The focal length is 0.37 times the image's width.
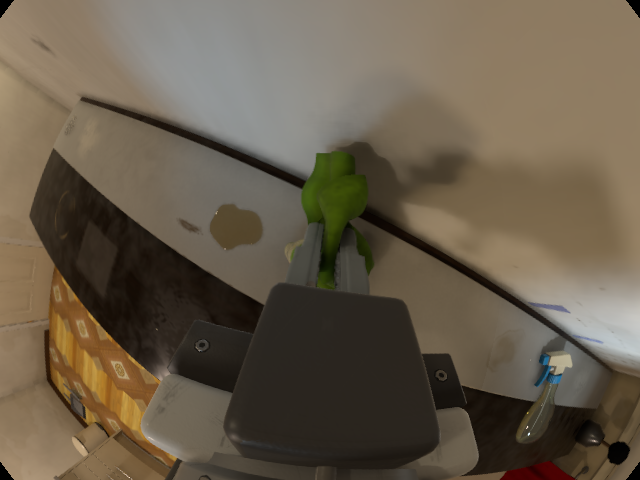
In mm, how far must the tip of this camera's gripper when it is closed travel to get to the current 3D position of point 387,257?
146

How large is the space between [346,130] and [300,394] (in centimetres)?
16.0

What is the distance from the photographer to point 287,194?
29.5 centimetres

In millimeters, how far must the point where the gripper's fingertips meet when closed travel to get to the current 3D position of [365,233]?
133

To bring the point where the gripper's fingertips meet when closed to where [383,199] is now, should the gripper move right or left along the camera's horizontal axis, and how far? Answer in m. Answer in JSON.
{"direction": "right", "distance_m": 0.060}

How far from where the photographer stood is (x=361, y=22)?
0.210 ft

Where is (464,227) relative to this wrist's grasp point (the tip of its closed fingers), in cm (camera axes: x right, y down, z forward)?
(13.1, -0.9, 2.7)

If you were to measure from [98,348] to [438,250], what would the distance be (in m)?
2.183

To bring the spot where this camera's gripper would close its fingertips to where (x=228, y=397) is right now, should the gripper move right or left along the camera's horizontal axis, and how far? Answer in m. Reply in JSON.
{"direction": "left", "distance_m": 0.028}

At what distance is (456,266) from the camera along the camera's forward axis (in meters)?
0.297

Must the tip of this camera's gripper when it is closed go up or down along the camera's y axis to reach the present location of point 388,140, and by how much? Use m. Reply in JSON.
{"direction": "up", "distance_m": 0.062}

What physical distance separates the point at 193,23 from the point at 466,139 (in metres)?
0.174

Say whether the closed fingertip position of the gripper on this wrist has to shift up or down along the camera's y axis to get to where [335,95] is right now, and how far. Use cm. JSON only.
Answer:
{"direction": "up", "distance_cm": 8.2}

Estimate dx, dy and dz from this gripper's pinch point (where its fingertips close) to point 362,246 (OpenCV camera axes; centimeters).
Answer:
(2.7, 0.8, 2.0)

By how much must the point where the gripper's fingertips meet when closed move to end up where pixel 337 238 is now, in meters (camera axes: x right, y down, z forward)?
(0.003, 0.002, -0.034)

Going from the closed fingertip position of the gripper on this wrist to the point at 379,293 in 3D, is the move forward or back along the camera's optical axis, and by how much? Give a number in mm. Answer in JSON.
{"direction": "forward", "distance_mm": 116}

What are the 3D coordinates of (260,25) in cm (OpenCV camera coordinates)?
(-3.0, -10.9, 8.1)

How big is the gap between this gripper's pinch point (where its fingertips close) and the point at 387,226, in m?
0.156

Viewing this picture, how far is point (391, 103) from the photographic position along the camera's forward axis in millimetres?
106

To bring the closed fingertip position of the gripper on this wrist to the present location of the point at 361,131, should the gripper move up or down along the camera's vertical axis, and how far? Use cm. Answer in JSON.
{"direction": "up", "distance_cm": 7.0}
